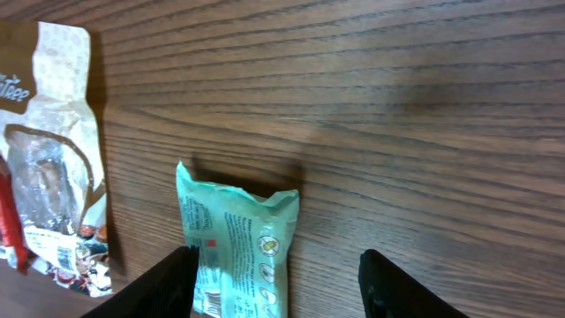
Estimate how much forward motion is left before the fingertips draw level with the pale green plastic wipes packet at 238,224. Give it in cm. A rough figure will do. 6 cm ahead.
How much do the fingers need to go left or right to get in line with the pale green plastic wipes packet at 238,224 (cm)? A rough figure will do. 2 cm to the left to line up with the pale green plastic wipes packet at 238,224.
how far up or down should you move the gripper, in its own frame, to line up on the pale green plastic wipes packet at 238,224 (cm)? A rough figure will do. The gripper's vertical error to the pale green plastic wipes packet at 238,224, expressed in its own frame, is 3 cm down.
